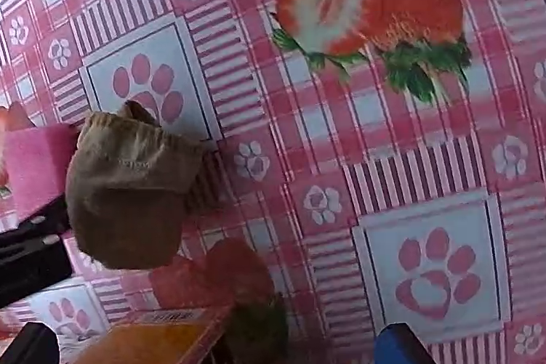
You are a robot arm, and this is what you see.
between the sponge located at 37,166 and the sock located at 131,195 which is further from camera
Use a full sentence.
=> Between the sponge located at 37,166 and the sock located at 131,195, the greater distance from the camera belongs to the sponge.
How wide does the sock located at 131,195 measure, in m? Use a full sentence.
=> The real width of the sock located at 131,195 is roughly 0.063 m.
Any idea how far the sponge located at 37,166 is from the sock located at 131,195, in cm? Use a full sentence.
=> The vector from the sponge located at 37,166 to the sock located at 131,195 has a length of 8.0 cm.
